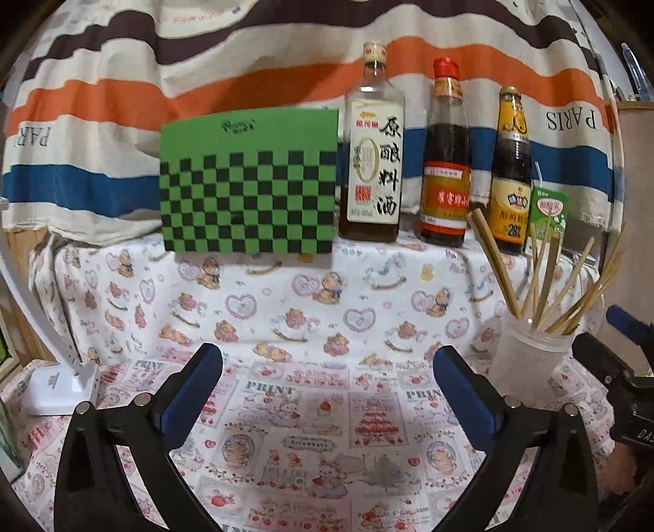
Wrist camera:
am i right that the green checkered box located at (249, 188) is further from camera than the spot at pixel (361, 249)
Nope
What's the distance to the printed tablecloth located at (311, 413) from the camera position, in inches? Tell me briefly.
Along the camera's viewing axis, the printed tablecloth located at (311, 413) is 8.5 inches out.
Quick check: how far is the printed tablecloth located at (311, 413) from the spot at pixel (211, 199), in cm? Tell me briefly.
Straight-line distance, the printed tablecloth located at (311, 413) to the spot at pixel (211, 199): 22.2 centimetres.
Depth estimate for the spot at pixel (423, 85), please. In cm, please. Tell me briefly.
The depth of the spot at pixel (423, 85) is 23.6 centimetres.
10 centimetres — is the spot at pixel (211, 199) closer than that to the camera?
Nope
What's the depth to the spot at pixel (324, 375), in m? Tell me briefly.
The z-distance from the camera to the spot at pixel (324, 375) is 0.273 metres.
